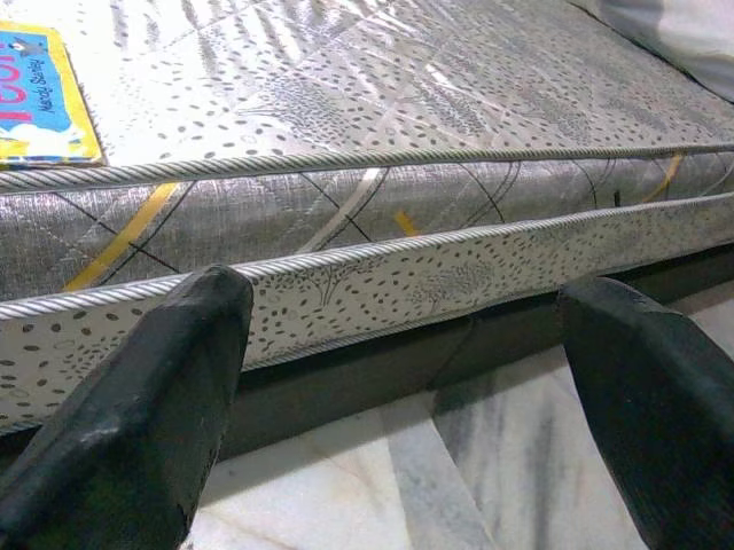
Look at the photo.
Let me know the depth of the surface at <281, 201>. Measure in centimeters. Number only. 32.7
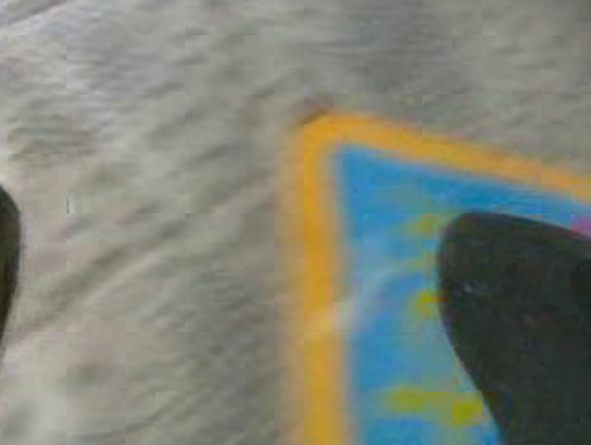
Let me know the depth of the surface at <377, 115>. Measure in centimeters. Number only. 27.6
